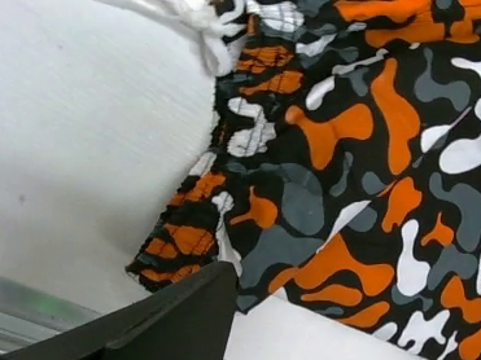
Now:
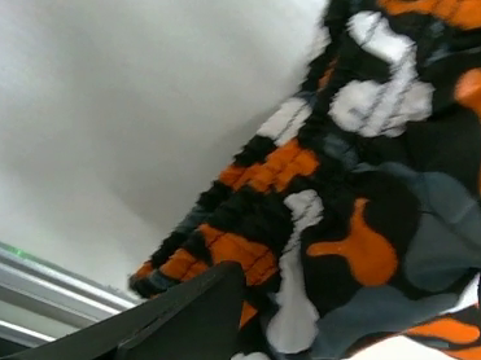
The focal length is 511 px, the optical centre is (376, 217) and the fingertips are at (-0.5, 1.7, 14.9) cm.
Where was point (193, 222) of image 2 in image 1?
[159, 227]
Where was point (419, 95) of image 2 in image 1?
[269, 127]
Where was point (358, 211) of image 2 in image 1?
[252, 193]
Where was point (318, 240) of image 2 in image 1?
[234, 216]
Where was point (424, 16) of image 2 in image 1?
[264, 92]
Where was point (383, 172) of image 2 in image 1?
[260, 171]
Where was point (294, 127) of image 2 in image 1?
[209, 166]
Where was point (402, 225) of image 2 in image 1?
[276, 192]
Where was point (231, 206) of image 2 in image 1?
[181, 211]
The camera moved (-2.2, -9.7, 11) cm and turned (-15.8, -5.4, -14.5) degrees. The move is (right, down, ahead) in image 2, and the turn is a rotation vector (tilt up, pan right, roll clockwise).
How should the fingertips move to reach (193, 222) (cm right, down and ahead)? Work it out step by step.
Match in image 1: (159, 227)
Lens distortion: small
Corrected for the turn = (159, 227) rotated by (15.8, 5.4, 14.5) degrees = (227, 36)
Parallax in y = 36 - 222 = -186 px
Pixels from centre = 36 - 217 = -181 px
Depth = (focal length * move down - pixels from centre * move ahead) / parallax = (511 * (-9.7) - (-181) * 11) / (-186) = (-4956.7 - (-1991)) / (-186) = -2965.7 / (-186) = 15.9 cm
Right of the camera = (x - centre x) * depth / focal length = (193 - 376) * 15.9 / 511 = -5.7 cm
Down from the camera = (y - centre y) * depth / focal length = (222 - 217) * 15.9 / 511 = 0.2 cm
From the fingertips = (right, down, depth) - fingertips = (-5.7, 0.2, 15.9) - (-0.5, 1.7, 14.9) = (-5.2, -1.5, 1.0) cm
Between the fingers? no
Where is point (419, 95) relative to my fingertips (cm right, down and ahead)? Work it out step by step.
Match in image 1: (269, 127)
Lens distortion: small
Corrected for the turn = (269, 127) rotated by (15.8, 5.4, 14.5) degrees = (357, -47)
Parallax in y = -47 - 95 = -142 px
Pixels from centre = -47 - 217 = -264 px
Depth = (focal length * move down - pixels from centre * move ahead) / parallax = (511 * (-9.7) - (-264) * 11) / (-142) = (-4956.7 - (-2904)) / (-142) = -2052.7 / (-142) = 14.5 cm
Right of the camera = (x - centre x) * depth / focal length = (419 - 376) * 14.5 / 511 = 1.2 cm
Down from the camera = (y - centre y) * depth / focal length = (95 - 217) * 14.5 / 511 = -3.5 cm
From the fingertips = (right, down, depth) - fingertips = (1.2, -3.5, 14.5) - (-0.5, 1.7, 14.9) = (1.7, -5.2, -0.4) cm
Between the fingers? no
